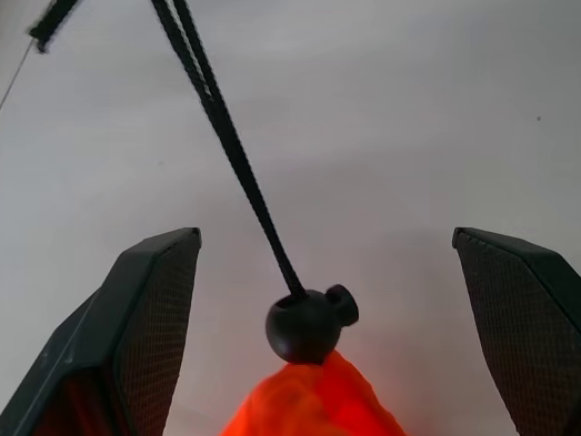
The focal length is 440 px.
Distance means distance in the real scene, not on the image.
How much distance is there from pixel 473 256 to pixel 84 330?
76 millimetres

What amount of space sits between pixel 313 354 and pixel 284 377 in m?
0.01

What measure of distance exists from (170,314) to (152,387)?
0.01m

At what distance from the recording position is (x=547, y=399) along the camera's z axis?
2.69 inches

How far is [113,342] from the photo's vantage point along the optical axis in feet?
0.20

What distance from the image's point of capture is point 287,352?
0.10m

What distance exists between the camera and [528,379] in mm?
73

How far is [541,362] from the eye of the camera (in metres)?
0.07

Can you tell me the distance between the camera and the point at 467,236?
0.10 metres

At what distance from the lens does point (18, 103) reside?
26.1 centimetres

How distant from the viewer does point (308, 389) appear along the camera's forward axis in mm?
101

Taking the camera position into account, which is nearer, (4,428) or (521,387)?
(4,428)

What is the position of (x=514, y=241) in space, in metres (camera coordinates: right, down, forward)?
(0.045, 0.005, 0.087)

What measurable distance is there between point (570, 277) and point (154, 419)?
0.235ft

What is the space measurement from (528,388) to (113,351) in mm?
66

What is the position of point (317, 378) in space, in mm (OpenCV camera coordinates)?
(6, 38, 103)

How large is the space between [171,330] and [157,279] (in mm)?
13

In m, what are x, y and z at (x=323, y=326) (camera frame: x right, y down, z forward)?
(0.007, 0.024, 0.098)

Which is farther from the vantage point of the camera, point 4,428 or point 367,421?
point 367,421

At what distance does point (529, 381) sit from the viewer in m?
0.07

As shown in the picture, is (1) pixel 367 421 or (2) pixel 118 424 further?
(1) pixel 367 421
